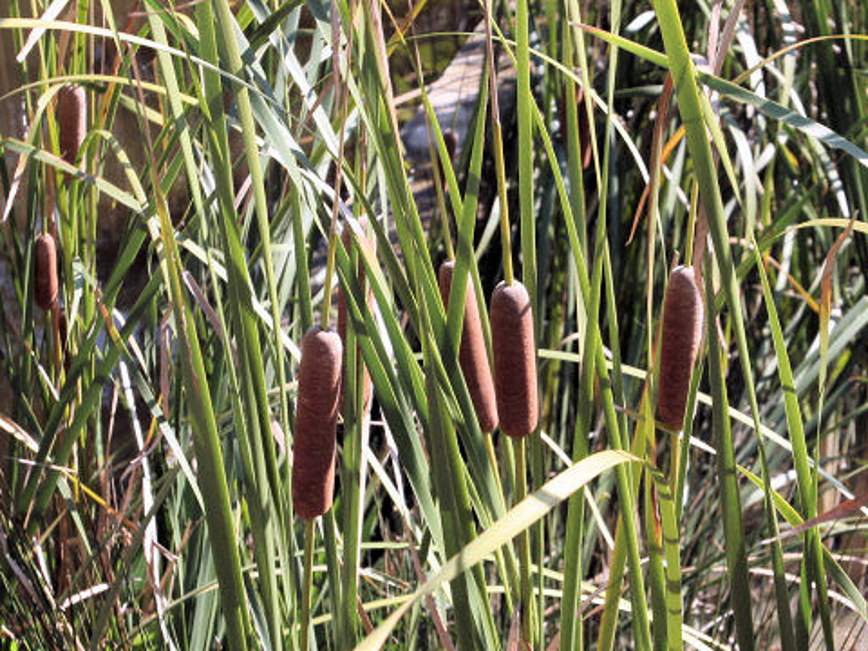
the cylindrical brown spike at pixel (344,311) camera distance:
1.56 metres.
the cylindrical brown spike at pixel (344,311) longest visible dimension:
0.17 metres.
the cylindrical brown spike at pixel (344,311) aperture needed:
0.03 metres.
